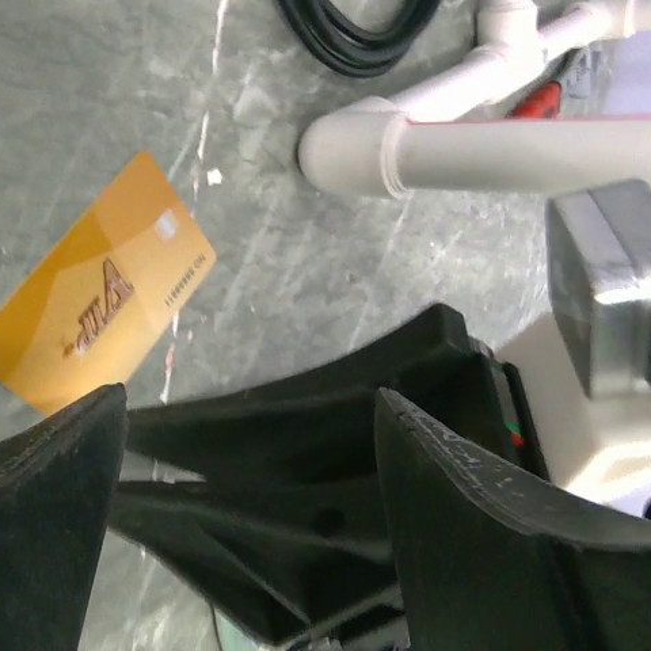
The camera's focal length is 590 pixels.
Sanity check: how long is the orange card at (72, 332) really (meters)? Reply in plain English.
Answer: A ruler laid along the orange card at (72, 332) would read about 0.085 m.
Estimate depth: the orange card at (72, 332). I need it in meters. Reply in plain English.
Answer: The depth of the orange card at (72, 332) is 0.187 m.
